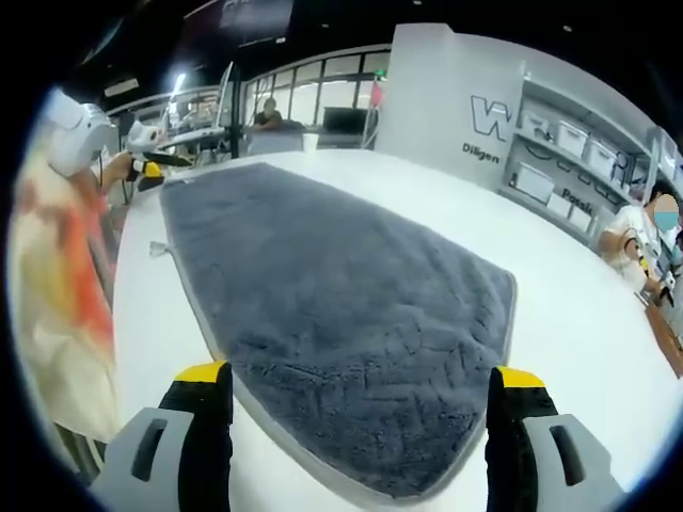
1. Which of point (487, 139) and point (203, 361) is at the greater distance from the camera?
Point (487, 139).
2. Point (308, 208) is how far from the camera?
35.3 centimetres.
3. Distance between point (308, 208) and point (177, 220) please
22.7 centimetres.
4. Please tell me the depth of point (421, 159) as seen from the camera.
258.2 centimetres.
5. Roughly how far is point (421, 159) from point (521, 277) in the actual scene?
275.2 centimetres.
6. Camera-wise, point (348, 371) or point (177, 220), which is closer?
Point (348, 371).
7. Give the 3D distance separating point (487, 139) and point (203, 361).
286.0 centimetres.
8. Tell me the distance between the camera and point (521, 277).
27.8 centimetres.
